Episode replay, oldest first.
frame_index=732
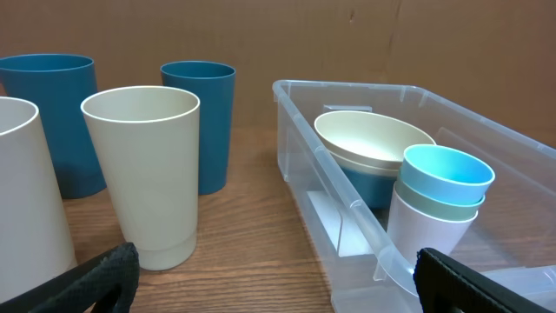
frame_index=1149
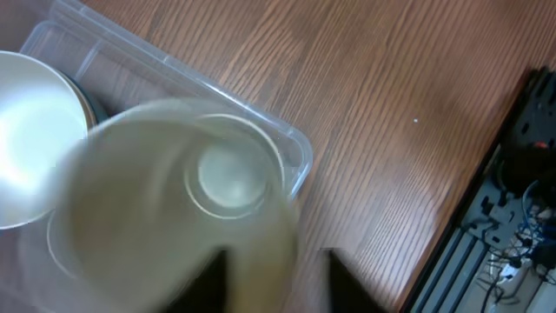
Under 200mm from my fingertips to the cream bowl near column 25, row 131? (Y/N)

N

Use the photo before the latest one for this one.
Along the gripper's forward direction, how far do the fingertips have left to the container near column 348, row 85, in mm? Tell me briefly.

409mm along the approach axis.

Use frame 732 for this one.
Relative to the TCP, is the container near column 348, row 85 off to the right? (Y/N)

Y

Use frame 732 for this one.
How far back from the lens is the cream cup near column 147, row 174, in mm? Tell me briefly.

About 219mm.

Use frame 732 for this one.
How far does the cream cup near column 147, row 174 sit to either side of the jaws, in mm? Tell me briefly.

It comes to 101mm left.

